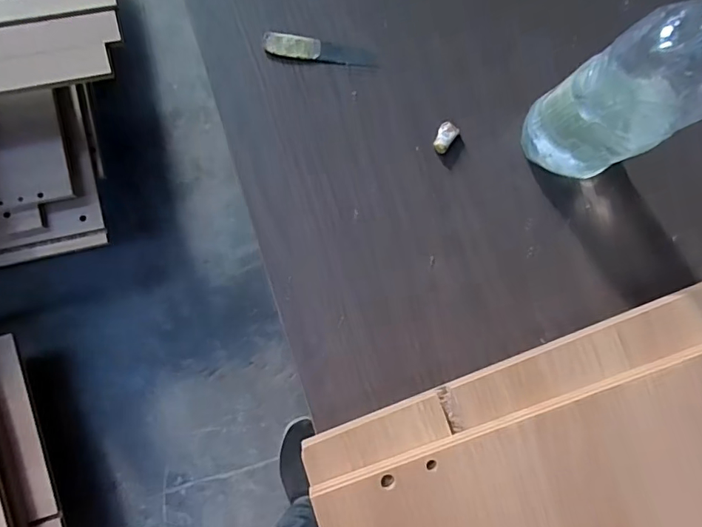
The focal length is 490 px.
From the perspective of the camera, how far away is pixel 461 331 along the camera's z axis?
17.39 inches

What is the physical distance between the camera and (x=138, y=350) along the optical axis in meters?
1.019

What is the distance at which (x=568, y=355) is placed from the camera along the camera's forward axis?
1.230 ft

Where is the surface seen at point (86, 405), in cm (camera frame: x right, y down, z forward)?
(-51.6, 27.8, 96.7)

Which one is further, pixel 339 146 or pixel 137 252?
pixel 137 252

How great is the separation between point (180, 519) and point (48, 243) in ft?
1.958

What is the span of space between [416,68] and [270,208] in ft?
0.615

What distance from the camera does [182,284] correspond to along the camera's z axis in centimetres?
106.2

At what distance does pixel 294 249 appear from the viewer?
1.424 feet

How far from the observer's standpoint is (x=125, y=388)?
1003 millimetres

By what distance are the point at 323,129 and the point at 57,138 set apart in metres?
0.637

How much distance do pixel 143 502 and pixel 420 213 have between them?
34.96 inches

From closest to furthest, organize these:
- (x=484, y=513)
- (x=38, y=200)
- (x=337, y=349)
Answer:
(x=484, y=513), (x=337, y=349), (x=38, y=200)

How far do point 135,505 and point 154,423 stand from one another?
158mm

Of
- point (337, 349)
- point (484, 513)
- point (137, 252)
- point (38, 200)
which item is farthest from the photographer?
point (137, 252)

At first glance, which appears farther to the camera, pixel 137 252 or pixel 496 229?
pixel 137 252

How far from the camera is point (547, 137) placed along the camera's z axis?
1.398 ft

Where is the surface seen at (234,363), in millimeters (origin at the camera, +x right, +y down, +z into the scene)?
(-249, 212, 1053)

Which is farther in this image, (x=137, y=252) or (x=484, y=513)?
(x=137, y=252)

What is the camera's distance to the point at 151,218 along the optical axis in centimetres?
105.2

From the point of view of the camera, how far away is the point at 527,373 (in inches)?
14.51

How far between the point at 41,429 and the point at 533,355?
0.918 meters

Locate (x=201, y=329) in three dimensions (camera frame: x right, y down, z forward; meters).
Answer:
(-0.320, 0.140, 1.059)
